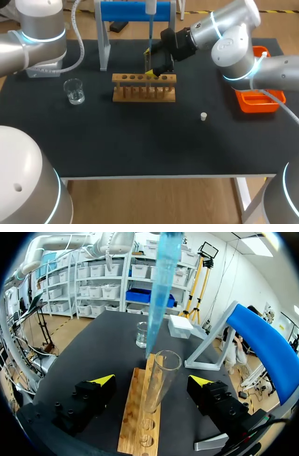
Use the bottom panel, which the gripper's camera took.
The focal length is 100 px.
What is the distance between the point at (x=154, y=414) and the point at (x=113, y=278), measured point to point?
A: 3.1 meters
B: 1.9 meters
B
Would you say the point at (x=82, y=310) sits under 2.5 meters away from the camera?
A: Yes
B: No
A
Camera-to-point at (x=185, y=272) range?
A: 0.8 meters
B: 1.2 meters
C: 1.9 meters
B
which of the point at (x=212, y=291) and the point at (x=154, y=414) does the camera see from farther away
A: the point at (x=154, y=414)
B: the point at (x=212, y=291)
B
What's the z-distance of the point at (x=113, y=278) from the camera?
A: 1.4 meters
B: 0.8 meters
A
